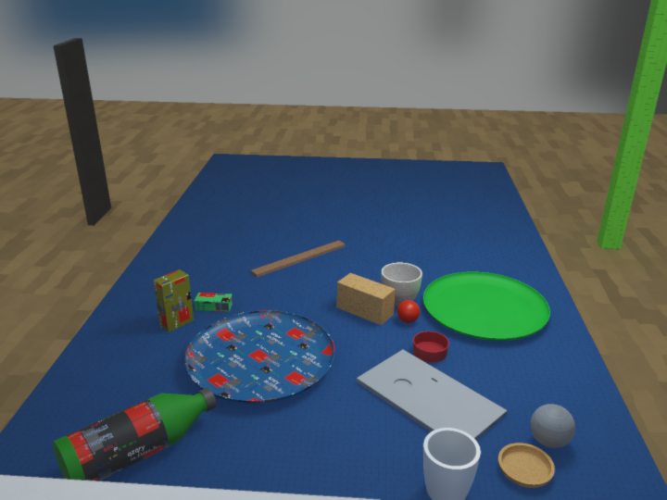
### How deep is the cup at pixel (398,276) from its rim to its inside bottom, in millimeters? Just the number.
55

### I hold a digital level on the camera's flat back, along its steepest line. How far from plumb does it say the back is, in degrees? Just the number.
27

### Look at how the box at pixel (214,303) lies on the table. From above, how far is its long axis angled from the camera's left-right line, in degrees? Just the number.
5

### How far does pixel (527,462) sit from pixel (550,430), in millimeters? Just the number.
52

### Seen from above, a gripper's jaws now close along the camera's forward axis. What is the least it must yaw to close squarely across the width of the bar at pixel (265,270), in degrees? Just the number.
38

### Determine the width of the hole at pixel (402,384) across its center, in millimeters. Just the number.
27

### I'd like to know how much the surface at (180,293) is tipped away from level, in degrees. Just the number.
90

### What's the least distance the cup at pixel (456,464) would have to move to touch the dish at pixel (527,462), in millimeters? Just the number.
49

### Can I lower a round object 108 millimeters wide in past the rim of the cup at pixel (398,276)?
nope

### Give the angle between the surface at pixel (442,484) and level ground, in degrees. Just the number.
84

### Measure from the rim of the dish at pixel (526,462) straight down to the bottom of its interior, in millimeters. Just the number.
9

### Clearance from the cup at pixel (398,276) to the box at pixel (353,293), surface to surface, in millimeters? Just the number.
13

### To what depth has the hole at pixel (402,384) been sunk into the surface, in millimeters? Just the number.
4

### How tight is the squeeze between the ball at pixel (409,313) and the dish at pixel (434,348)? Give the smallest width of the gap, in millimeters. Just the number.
45

